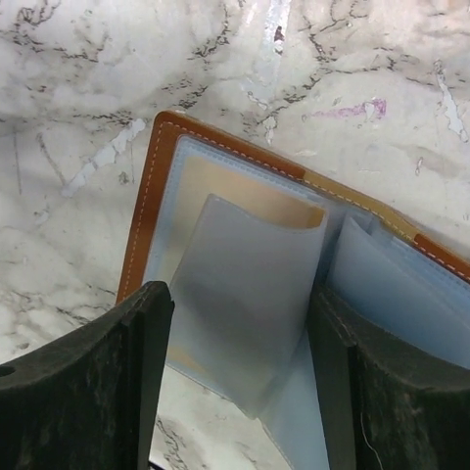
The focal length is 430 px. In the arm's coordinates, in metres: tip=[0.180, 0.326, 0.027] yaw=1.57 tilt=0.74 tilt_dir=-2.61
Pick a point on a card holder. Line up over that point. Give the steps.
Card holder: at (242, 281)
Spot straight below the gripper: (237, 291)
Gap right in the picture ≈ 0.003 m
Gap up in the picture ≈ 0.005 m
Picture right, in the arm's axes = (cos(yaw), sin(yaw)) = (cos(1.57), sin(1.57)) = (0.001, 1.000)
Picture up, in the arm's axes = (-sin(yaw), cos(yaw)) = (-1.000, 0.001)
Move = gap right × picture right + gap up × picture up = 0.003 × (0.001, 1.000) + 0.005 × (-1.000, 0.001) = (-0.005, 0.003) m
Target = tip + move = (0.180, 0.326) + (-0.005, 0.003) = (0.175, 0.329) m
Distance to move = √((-0.005)² + 0.003²) = 0.006 m
Lined up before moving (within 0.02 m)? 0.006 < 0.02, so yes
